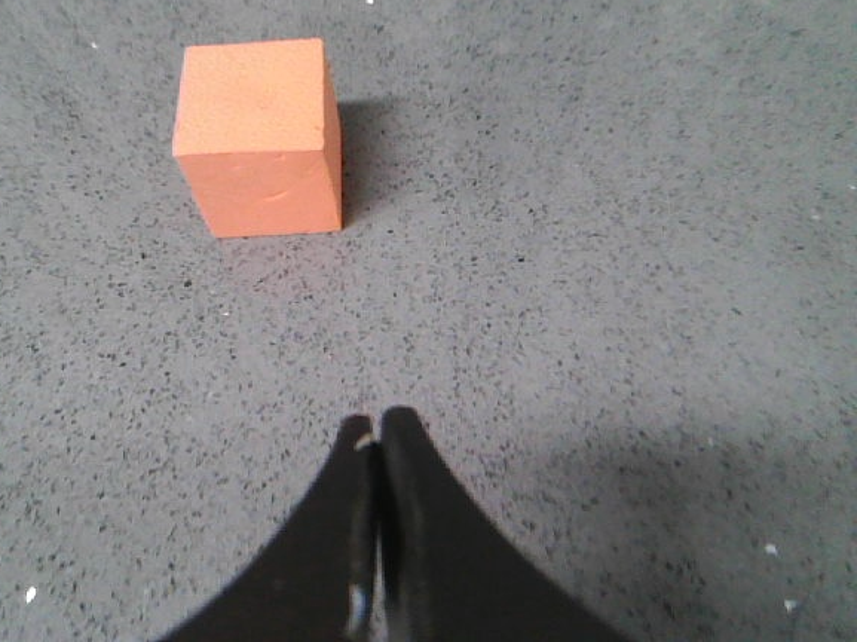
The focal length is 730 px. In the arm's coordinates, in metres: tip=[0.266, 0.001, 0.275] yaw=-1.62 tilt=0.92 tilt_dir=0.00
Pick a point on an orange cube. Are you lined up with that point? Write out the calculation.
Orange cube: pixel (257, 140)
Spot straight below the gripper: (431, 613)
Error right in the image ≈ -0.057 m
Error up in the image ≈ 0.160 m
Image right, in the arm's axes = (cos(yaw), sin(yaw)) = (cos(-1.62), sin(-1.62)) = (-0.049, -0.999)
Image up, in the arm's axes = (-sin(yaw), cos(yaw)) = (0.999, -0.049)
Move = error right · image right + error up · image up = -0.057 · (-0.049, -0.999) + 0.160 · (0.999, -0.049) = (0.163, 0.049) m
New position = tip + move = (0.266, 0.001) + (0.163, 0.049) = (0.429, 0.050) m
Length of the move = √(0.163² + 0.049²) = 0.170 m
Lined up (within 0.02 m)? 0.170 ≥ 0.02, so no
